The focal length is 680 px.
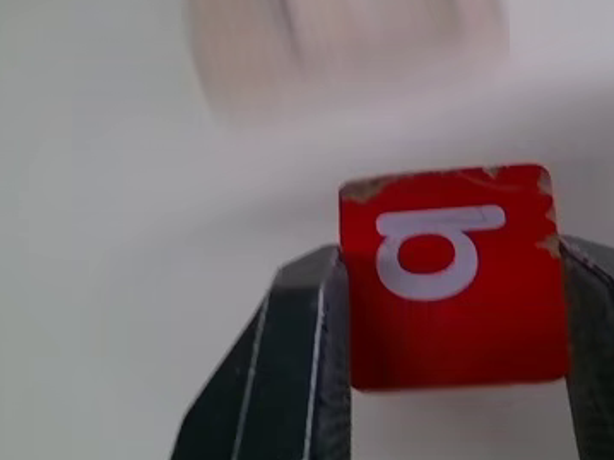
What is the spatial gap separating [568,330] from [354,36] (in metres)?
0.088

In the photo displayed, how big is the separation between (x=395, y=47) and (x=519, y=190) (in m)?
0.063

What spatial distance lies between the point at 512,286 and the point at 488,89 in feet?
0.214

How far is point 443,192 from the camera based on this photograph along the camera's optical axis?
3.93 inches

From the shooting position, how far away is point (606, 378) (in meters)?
0.071

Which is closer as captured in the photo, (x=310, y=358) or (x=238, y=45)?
(x=310, y=358)

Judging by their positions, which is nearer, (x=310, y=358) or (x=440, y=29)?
(x=310, y=358)

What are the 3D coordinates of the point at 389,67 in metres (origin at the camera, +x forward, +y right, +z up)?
(0.147, 0.018, 0.036)

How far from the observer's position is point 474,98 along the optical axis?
14.3 centimetres

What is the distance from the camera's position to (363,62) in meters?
0.148

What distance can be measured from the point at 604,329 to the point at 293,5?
110 millimetres

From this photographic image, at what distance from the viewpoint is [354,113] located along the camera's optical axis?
5.68 inches

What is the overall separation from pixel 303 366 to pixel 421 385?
0.094 ft

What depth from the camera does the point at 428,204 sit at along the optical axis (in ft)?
0.327

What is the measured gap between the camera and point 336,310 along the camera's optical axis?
8.6cm

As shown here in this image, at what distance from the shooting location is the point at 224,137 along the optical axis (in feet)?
0.482

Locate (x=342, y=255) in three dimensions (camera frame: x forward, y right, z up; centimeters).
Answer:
(9.9, 0.5, -0.4)

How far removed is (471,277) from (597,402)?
25 mm

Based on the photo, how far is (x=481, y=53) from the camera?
0.146 m

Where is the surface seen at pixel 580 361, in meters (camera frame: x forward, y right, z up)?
(0.083, 0.035, -0.017)
